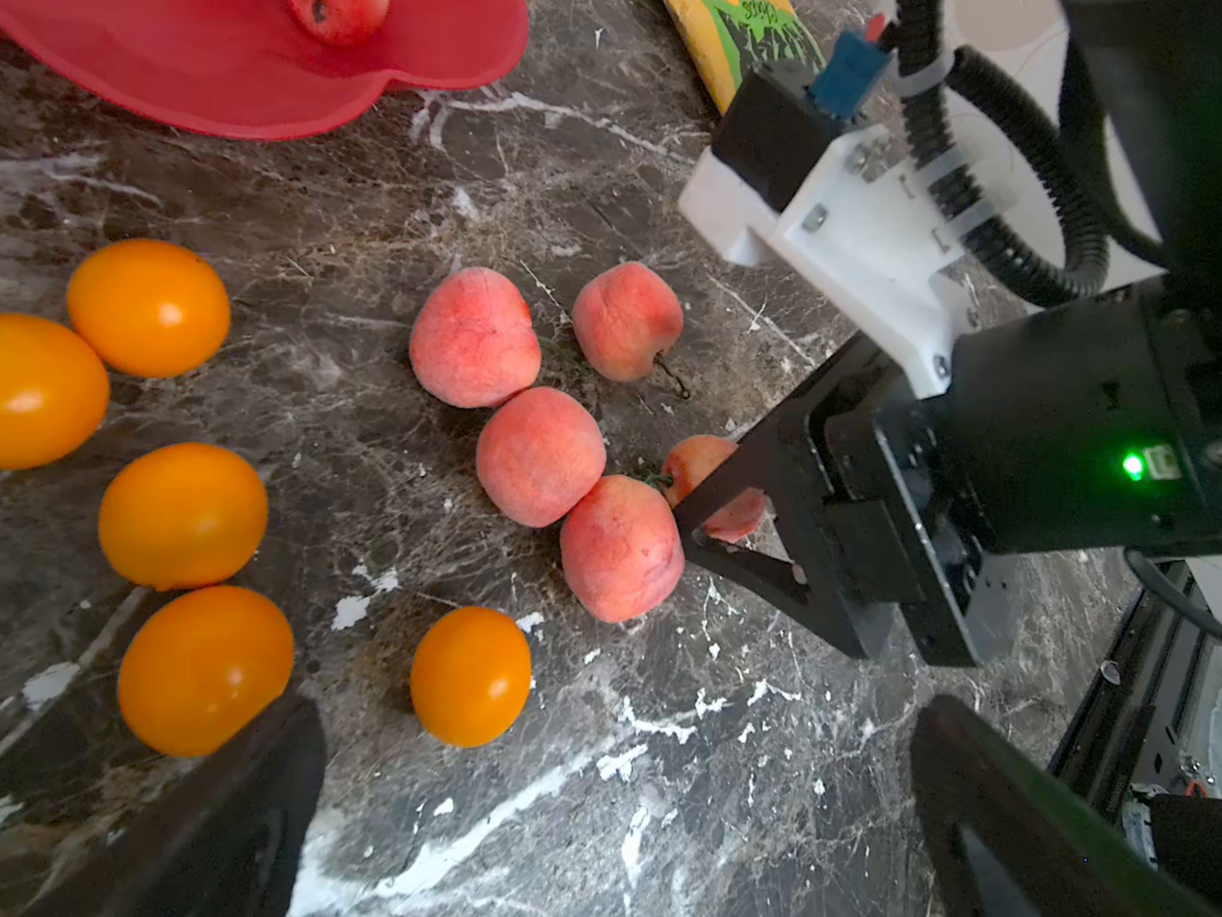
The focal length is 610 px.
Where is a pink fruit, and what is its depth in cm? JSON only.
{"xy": [619, 527], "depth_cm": 18.8}
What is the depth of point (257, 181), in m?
0.202
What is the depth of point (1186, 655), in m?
0.486
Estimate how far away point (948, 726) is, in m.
0.087
